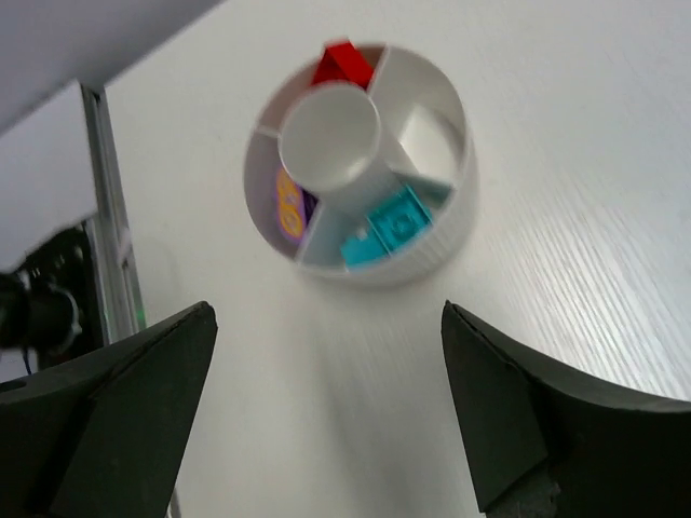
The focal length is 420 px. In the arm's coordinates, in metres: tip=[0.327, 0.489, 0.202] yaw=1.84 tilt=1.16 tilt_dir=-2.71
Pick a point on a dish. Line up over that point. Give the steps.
Dish: at (436, 249)
Going straight down, the gripper lands at: (425, 342)
Offset right in the image ≈ 0.021 m
Offset up in the image ≈ 0.052 m
Image right, in the arm's axes = (cos(yaw), sin(yaw)) = (cos(1.84), sin(1.84)) = (-0.266, 0.964)
Image up, in the arm's axes = (-sin(yaw), cos(yaw)) = (-0.964, -0.266)
Move = offset right × image right + offset up × image up = 0.021 × (-0.266, 0.964) + 0.052 × (-0.964, -0.266) = (-0.056, 0.006) m
New position = tip + move = (0.327, 0.489) + (-0.056, 0.006) = (0.271, 0.495) m
Distance to move = √((-0.056)² + 0.006²) = 0.056 m
Lined up already (within 0.02 m)? 0.056 ≥ 0.02, so no
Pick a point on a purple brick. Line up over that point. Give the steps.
Purple brick: at (290, 205)
Going straight down, the gripper lands at: (425, 342)
Offset right in the image ≈ -0.065 m
Offset up in the image ≈ 0.081 m
Image right, in the arm's axes = (cos(yaw), sin(yaw)) = (cos(1.84), sin(1.84)) = (-0.266, 0.964)
Image up, in the arm's axes = (-sin(yaw), cos(yaw)) = (-0.964, -0.266)
Move = offset right × image right + offset up × image up = -0.065 × (-0.266, 0.964) + 0.081 × (-0.964, -0.266) = (-0.061, -0.084) m
New position = tip + move = (0.327, 0.489) + (-0.061, -0.084) = (0.266, 0.405) m
Distance to move = √((-0.061)² + (-0.084)²) = 0.104 m
Lined up already (within 0.02 m)? 0.104 ≥ 0.02, so no
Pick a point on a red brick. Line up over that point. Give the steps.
Red brick: at (341, 63)
Going straight down, the gripper lands at: (425, 342)
Offset right in the image ≈ -0.022 m
Offset up in the image ≈ 0.160 m
Image right, in the arm's axes = (cos(yaw), sin(yaw)) = (cos(1.84), sin(1.84)) = (-0.266, 0.964)
Image up, in the arm's axes = (-sin(yaw), cos(yaw)) = (-0.964, -0.266)
Move = offset right × image right + offset up × image up = -0.022 × (-0.266, 0.964) + 0.160 × (-0.964, -0.266) = (-0.148, -0.064) m
New position = tip + move = (0.327, 0.489) + (-0.148, -0.064) = (0.179, 0.425) m
Distance to move = √((-0.148)² + (-0.064)²) = 0.161 m
Lined up already (within 0.02 m)? 0.161 ≥ 0.02, so no
